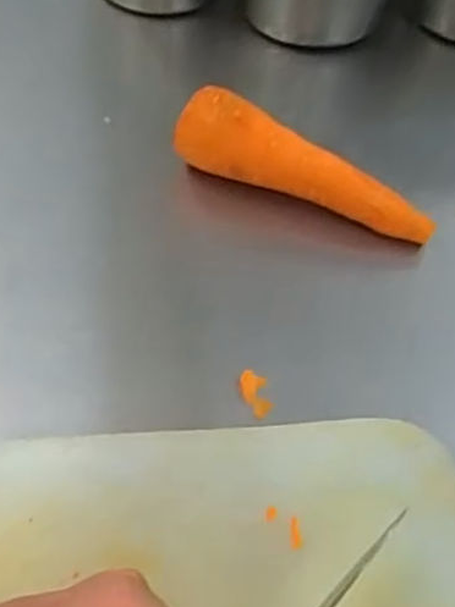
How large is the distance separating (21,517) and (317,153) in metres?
0.317

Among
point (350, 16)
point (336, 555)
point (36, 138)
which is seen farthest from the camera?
point (350, 16)

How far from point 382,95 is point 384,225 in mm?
215

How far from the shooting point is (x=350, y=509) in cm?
38.0

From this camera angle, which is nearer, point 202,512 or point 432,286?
point 202,512

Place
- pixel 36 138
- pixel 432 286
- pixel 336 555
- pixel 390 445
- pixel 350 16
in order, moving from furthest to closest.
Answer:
pixel 350 16 > pixel 36 138 > pixel 432 286 > pixel 390 445 > pixel 336 555

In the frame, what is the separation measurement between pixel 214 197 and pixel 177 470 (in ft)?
0.825

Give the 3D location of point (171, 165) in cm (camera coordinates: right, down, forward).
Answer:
(-4.3, -10.5, 59.7)

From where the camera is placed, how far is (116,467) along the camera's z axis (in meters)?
0.388

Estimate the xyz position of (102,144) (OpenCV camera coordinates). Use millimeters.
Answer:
(-101, -127, 626)

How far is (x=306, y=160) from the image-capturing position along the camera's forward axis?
21.57 inches

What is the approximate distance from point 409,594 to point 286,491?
74mm

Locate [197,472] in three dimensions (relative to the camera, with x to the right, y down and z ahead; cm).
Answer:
(-1.5, 8.6, 38.9)

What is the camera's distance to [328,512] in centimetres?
37.9

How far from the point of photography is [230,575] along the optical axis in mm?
359

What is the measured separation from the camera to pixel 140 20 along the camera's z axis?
0.734 meters

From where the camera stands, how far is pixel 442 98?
0.712 metres

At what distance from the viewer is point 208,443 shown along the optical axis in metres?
0.402

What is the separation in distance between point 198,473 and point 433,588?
0.405 ft

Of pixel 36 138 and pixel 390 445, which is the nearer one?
pixel 390 445

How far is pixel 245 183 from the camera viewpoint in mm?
577

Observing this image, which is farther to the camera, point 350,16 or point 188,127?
point 350,16

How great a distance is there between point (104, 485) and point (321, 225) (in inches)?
10.43
